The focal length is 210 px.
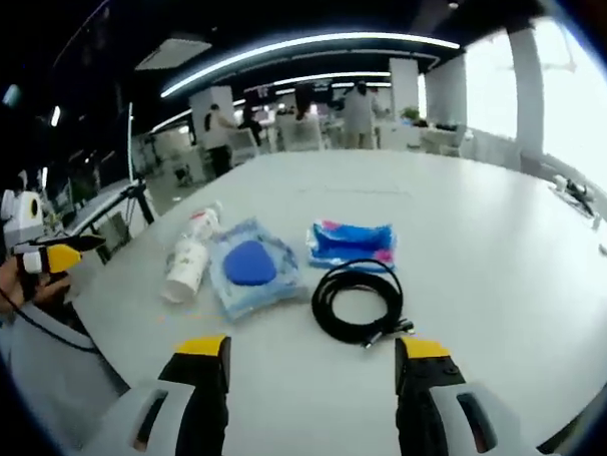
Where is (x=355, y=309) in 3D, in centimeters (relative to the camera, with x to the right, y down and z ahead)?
(6.0, 9.5, 23.0)

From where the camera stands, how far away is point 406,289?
243 mm

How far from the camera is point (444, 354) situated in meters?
0.07

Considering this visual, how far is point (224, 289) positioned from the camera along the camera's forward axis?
0.888 ft

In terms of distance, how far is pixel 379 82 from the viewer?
4.23 meters

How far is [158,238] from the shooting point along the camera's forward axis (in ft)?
1.51

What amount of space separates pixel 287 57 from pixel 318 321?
5376 mm

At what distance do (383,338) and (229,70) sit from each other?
5.37 metres

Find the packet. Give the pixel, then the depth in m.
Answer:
(350,244), 0.315 m

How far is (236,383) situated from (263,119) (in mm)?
3677

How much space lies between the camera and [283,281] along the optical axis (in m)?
0.27

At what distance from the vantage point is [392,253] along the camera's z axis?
0.29 metres

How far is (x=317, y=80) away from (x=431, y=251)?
132.75 inches

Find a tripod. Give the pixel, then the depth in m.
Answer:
(132, 193), 0.481 m

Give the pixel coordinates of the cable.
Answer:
[360, 301]

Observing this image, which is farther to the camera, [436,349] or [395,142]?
[395,142]

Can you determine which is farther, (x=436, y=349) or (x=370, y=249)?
(x=370, y=249)

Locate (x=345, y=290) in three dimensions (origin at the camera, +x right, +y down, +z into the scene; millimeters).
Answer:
(53, 79, 258)

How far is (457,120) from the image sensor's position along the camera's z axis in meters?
3.36

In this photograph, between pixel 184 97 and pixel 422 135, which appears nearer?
pixel 422 135
